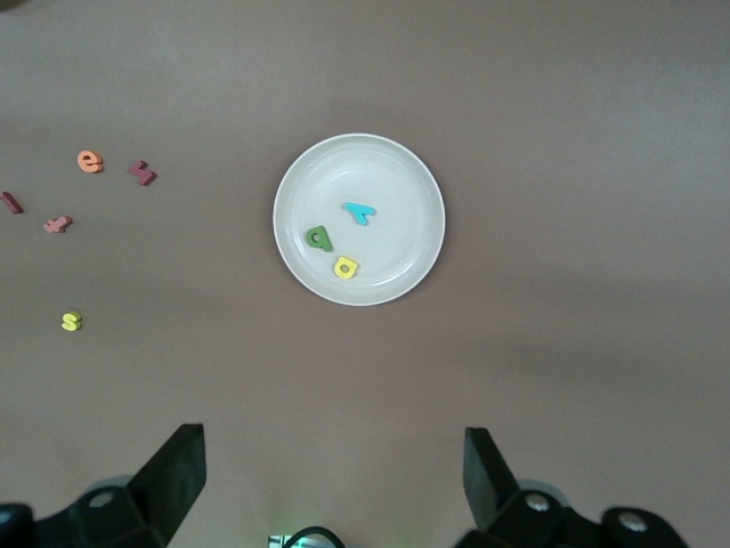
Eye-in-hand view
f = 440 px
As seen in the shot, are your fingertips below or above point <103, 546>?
above
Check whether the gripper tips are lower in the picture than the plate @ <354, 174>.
yes
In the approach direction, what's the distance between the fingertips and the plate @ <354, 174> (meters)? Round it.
0.37
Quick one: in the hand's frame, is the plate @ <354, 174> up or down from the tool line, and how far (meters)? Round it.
up: 0.14
